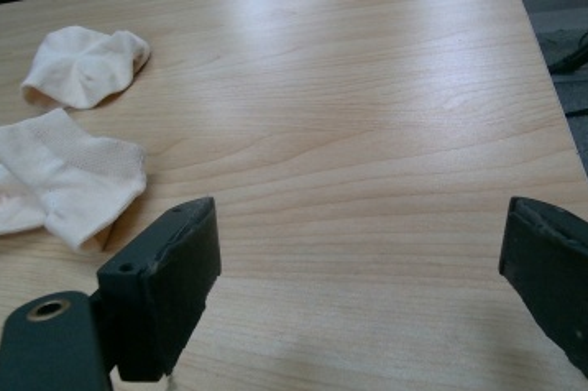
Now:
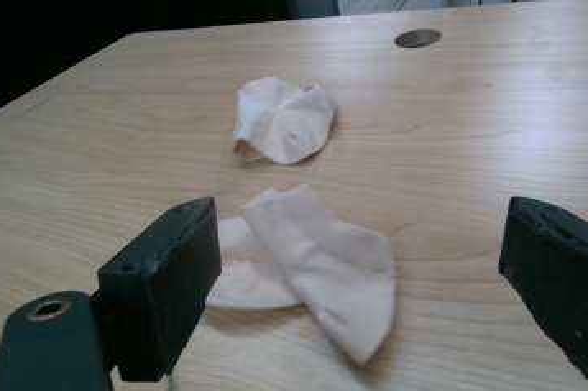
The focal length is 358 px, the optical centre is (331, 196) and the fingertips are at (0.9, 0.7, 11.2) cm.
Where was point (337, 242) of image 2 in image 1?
[86, 155]
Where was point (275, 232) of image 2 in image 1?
[19, 155]
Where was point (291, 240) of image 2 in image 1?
[41, 161]
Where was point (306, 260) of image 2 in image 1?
[54, 177]
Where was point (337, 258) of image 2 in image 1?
[87, 171]
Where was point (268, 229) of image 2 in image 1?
[10, 152]
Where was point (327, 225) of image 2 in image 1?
[78, 142]
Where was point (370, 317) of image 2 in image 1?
[100, 215]
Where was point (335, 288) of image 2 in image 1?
[79, 197]
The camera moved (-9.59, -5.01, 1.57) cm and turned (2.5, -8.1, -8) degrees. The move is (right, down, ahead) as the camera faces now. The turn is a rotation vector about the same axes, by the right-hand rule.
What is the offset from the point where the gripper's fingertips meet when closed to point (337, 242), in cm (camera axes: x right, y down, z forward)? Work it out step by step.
Same point in image 1: (86, 155)
Lens distortion: small
Corrected for the turn = (86, 155) rotated by (-2.5, 8.1, 8) degrees = (161, 146)
Disparity in x = 161 - 337 = -176 px
Pixels from centre = 161 - 331 = -170 px
Depth = (focal length * move right - pixels from centre * move ahead) / disparity = (358 * (-9.59) - (-170) * 1.57) / (-176) = (-3433.22 - (-266.9)) / (-176) = -3166.32 / (-176) = 18.0 cm
Right of the camera = (x - centre x) * depth / focal length = (337 - 331) * 18.0 / 358 = 0.3 cm
Down from the camera = (y - centre y) * depth / focal length = (242 - 196) * 18.0 / 358 = 2.3 cm
From the fingertips = (right, down, depth) - fingertips = (0.3, 2.3, 18.0) - (0.9, 0.7, 11.2) = (-0.6, 1.6, 6.8) cm
Between the fingers? no
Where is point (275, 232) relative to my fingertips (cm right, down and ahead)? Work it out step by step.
Same point in image 1: (19, 155)
Lens distortion: small
Corrected for the turn = (19, 155) rotated by (-2.5, 8.1, 8) degrees = (107, 139)
Disparity in x = 107 - 275 = -168 px
Pixels from centre = 107 - 331 = -224 px
Depth = (focal length * move right - pixels from centre * move ahead) / disparity = (358 * (-9.59) - (-224) * 1.57) / (-168) = (-3433.22 - (-351.68)) / (-168) = -3081.54 / (-168) = 18.3 cm
Right of the camera = (x - centre x) * depth / focal length = (275 - 331) * 18.3 / 358 = -2.9 cm
Down from the camera = (y - centre y) * depth / focal length = (232 - 196) * 18.3 / 358 = 1.8 cm
From the fingertips = (right, down, depth) - fingertips = (-2.9, 1.8, 18.3) - (0.9, 0.7, 11.2) = (-3.8, 1.1, 7.1) cm
Between the fingers? no
